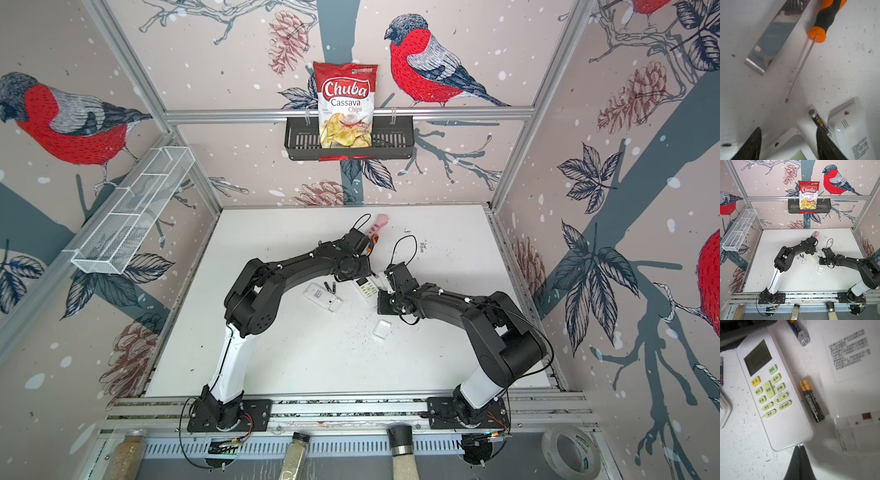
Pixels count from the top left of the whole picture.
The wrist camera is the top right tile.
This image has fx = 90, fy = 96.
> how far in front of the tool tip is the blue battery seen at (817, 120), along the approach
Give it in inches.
0.6 in
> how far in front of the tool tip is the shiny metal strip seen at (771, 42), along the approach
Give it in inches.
1.0 in
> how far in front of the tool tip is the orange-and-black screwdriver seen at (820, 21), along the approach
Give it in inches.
1.9 in
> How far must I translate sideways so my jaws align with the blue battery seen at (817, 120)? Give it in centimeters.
right 3.6 cm
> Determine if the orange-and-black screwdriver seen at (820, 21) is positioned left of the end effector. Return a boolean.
false
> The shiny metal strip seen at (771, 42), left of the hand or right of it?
left
